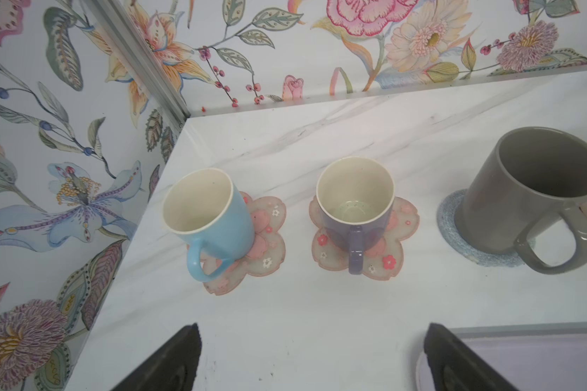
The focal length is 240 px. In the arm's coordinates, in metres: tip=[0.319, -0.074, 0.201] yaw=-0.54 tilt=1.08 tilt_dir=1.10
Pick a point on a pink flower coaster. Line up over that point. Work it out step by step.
Pink flower coaster: at (266, 255)
Spot straight below the gripper: (337, 364)
Offset right in the picture ≈ -0.092 m
Offset up in the picture ≈ 0.121 m
Picture right, in the arm's axes = (cos(yaw), sin(yaw)) = (cos(-0.54), sin(-0.54)) = (0.858, -0.514)
Picture up, in the arm's axes = (-sin(yaw), cos(yaw)) = (0.514, 0.858)
Move = offset right · picture right + offset up · picture up = -0.092 · (0.858, -0.514) + 0.121 · (0.514, 0.858) = (-0.017, 0.151) m
Target = tip + move = (0.319, -0.074) + (-0.017, 0.151) = (0.302, 0.077) m
Distance to move = √((-0.017)² + 0.151²) = 0.152 m
Lined up before the move (within 0.02 m)? 0.152 ≥ 0.02, so no
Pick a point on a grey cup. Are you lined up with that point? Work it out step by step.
Grey cup: at (542, 171)
Spot straight below the gripper: (337, 364)
Offset right in the picture ≈ 0.224 m
Offset up in the picture ≈ 0.151 m
Picture right, in the arm's axes = (cos(yaw), sin(yaw)) = (cos(-0.54), sin(-0.54)) = (0.858, -0.514)
Picture up, in the arm's axes = (-sin(yaw), cos(yaw)) = (0.514, 0.858)
Move = offset right · picture right + offset up · picture up = 0.224 · (0.858, -0.514) + 0.151 · (0.514, 0.858) = (0.270, 0.014) m
Target = tip + move = (0.319, -0.074) + (0.270, 0.014) = (0.589, -0.060) m
Distance to move = √(0.270² + 0.014²) = 0.270 m
Lined up (within 0.02 m)? 0.270 ≥ 0.02, so no
